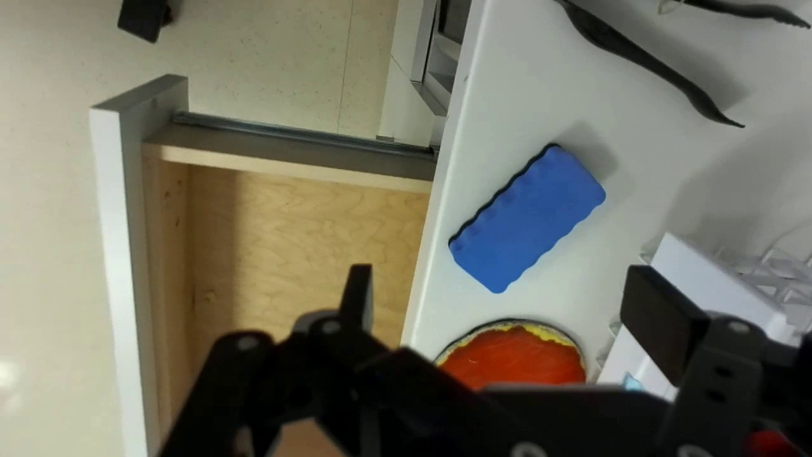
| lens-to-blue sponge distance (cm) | 31 |
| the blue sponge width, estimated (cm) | 5 |
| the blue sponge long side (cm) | 10 |
